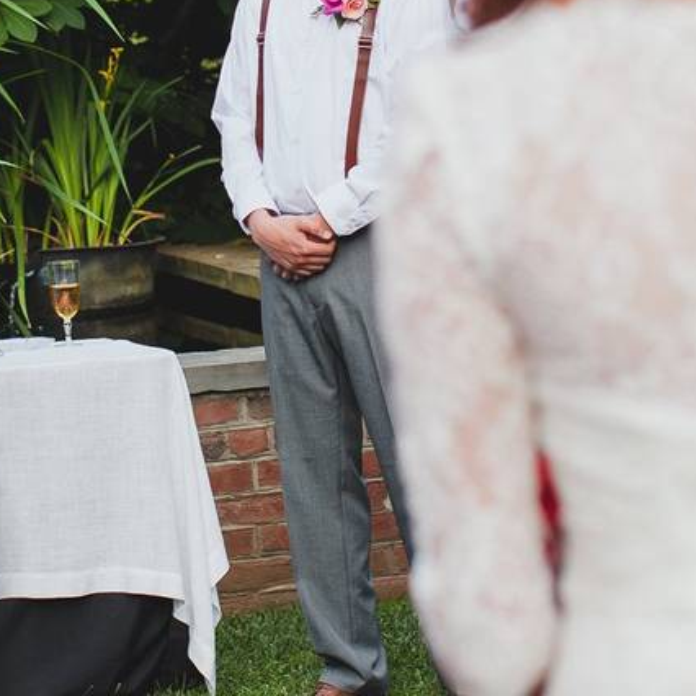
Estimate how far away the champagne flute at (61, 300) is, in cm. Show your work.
Endpoints: (60, 259), (66, 342)
Actual size ≈ 21.2 cm
Apparent size = √((66 - 60)² + (342 - 259)²) = 83 px
Focal length ≈ 2010 px
Depth = focal length · actual size / apparent size = 2010 · 21.2 / 83 = 513.4 cm
